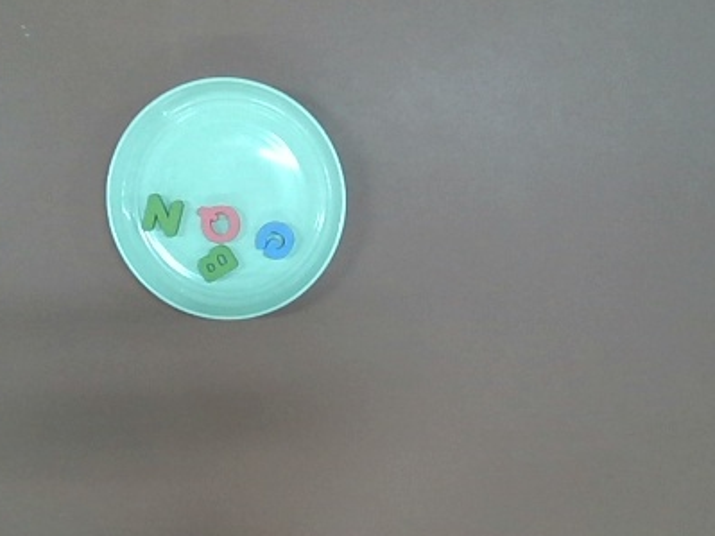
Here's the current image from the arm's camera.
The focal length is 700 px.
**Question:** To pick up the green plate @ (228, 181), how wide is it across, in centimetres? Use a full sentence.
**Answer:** The width across the green plate @ (228, 181) works out to 19.7 cm.

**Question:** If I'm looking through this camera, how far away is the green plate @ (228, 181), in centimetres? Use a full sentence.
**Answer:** The estimated depth of the green plate @ (228, 181) from the camera is 59.2 cm.

